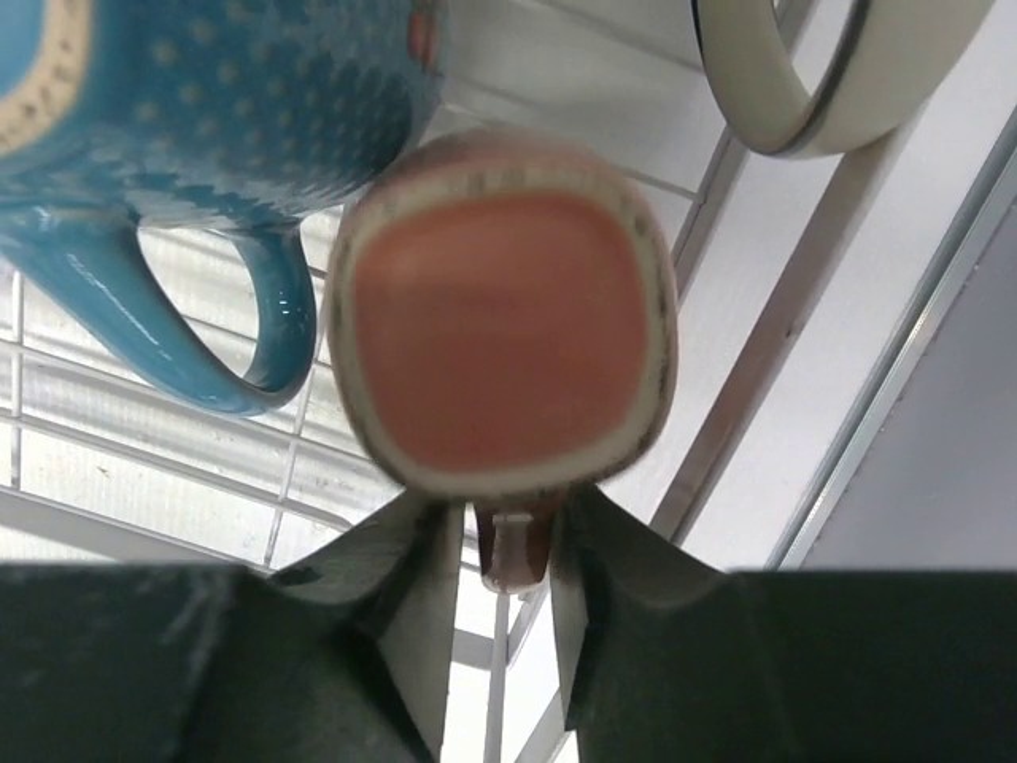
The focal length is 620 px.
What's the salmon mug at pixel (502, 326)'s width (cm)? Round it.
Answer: around 6 centimeters
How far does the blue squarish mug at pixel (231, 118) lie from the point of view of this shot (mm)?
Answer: around 75 millimeters
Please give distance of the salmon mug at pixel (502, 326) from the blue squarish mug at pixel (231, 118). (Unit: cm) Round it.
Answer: around 4 centimeters
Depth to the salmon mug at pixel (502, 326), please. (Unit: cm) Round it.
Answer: around 9 centimeters
